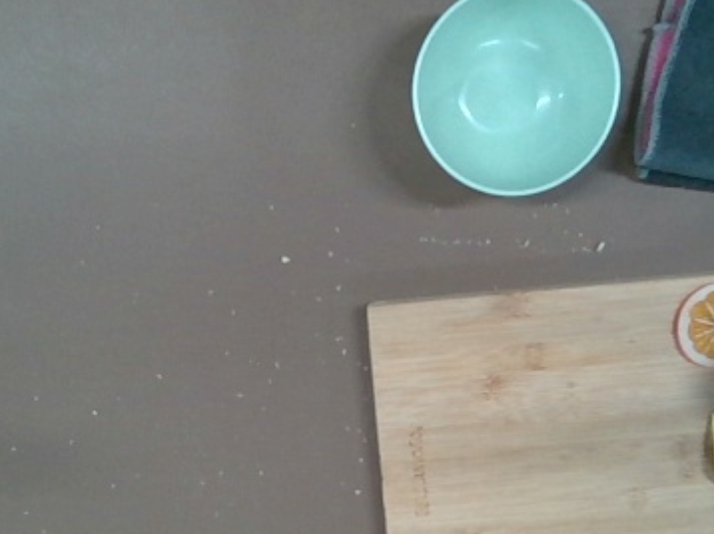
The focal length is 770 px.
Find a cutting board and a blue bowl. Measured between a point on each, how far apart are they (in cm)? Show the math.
Cutting board: pixel (545, 447), depth ~ 53.6 cm
Blue bowl: pixel (517, 78), depth ~ 48.0 cm
Gap in the image plane ~ 24.0 cm
Depth gap = 53.6 - 48.0 = 5.6 cm
Total distance = sqrt(gap in the image plane**2 + depth gap**2) = sqrt(24.0**2 + 5.6**2) = 24.6 cm
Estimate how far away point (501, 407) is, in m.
0.53
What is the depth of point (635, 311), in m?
0.51
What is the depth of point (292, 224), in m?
0.52
